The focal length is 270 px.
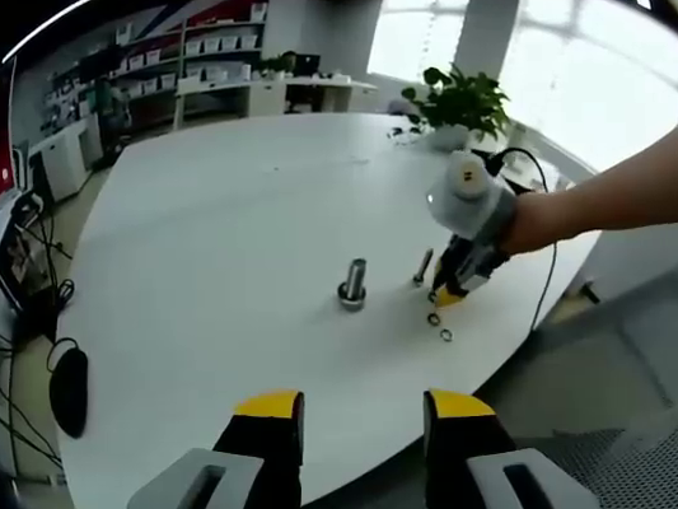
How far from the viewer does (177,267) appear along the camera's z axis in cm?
34.9

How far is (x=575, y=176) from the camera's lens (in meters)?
1.747

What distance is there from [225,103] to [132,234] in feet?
16.366

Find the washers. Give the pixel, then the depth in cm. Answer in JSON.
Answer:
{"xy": [433, 320], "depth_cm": 32.9}

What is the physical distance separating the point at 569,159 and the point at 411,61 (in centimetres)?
242.0

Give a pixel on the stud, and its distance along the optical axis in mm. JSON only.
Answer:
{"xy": [352, 281], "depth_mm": 307}

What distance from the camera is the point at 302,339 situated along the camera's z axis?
29.2 centimetres

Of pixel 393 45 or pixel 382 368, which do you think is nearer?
pixel 382 368

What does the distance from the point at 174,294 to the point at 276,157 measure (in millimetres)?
483

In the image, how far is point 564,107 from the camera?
1538 mm

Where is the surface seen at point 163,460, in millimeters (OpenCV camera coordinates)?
(-178, 192, 161)

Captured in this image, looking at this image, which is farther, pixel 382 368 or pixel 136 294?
pixel 136 294

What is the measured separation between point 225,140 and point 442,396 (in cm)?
90.8

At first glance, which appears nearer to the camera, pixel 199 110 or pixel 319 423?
pixel 319 423

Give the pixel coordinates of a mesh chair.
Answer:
(623, 448)

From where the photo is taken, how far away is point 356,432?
0.217 m

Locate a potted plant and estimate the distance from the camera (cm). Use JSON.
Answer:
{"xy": [461, 101], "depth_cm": 80.0}

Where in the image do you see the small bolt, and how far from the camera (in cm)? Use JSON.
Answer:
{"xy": [424, 266], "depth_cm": 35.8}

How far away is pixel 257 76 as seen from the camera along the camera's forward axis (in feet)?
9.146

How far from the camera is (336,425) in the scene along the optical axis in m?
0.221

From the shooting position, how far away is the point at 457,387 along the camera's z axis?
258mm

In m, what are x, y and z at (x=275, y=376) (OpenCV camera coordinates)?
(-0.068, 0.124, 0.254)
